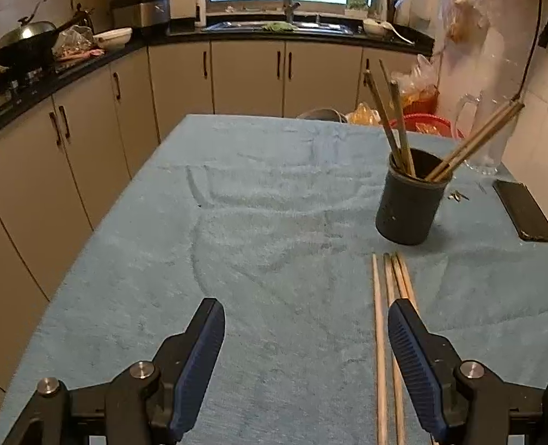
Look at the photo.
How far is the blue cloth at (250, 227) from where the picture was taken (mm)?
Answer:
~415 mm.
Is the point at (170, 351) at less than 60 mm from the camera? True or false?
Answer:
False.
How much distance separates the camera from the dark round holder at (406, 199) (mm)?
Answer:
~358 mm.
